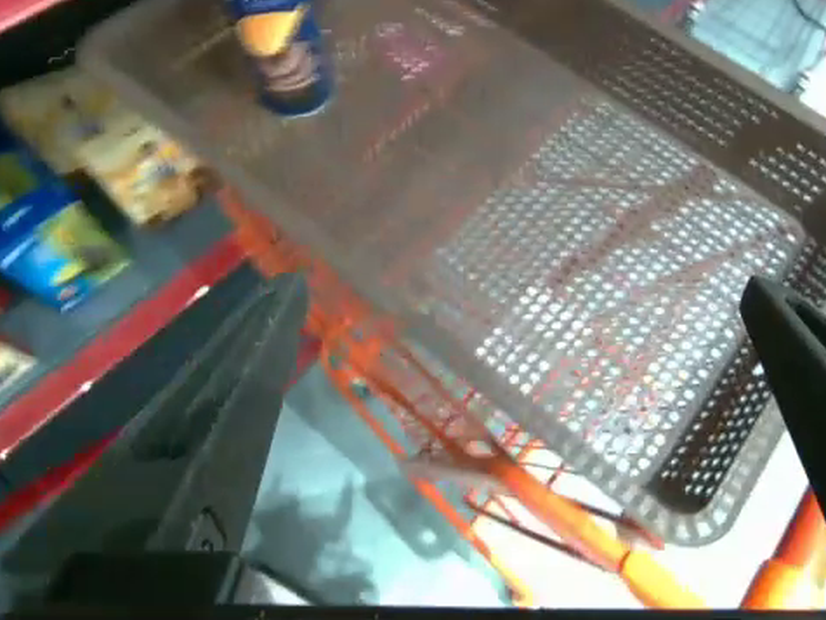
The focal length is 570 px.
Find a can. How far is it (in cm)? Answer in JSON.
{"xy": [292, 84], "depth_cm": 43.8}
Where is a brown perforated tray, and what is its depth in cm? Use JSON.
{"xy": [547, 179], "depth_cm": 47.9}
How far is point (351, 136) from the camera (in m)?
0.472
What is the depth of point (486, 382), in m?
0.340
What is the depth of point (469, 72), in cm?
51.2
